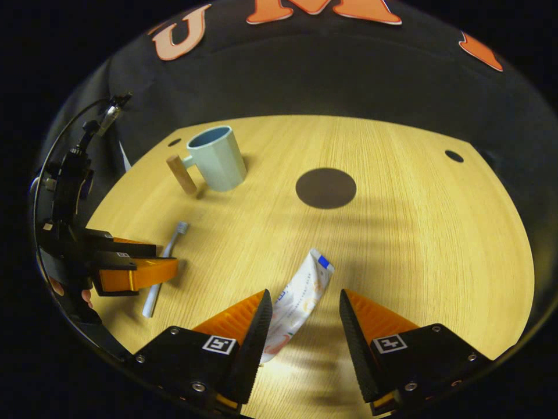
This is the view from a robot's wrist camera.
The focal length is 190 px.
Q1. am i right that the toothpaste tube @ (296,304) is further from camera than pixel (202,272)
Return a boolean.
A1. false

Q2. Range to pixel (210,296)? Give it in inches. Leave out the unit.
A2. 7.3

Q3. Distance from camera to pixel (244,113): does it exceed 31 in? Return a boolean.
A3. false

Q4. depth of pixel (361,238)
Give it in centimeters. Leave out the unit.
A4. 19.9

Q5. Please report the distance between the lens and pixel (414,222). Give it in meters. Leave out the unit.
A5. 0.196

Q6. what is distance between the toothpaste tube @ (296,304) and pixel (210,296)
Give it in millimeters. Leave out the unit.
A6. 103

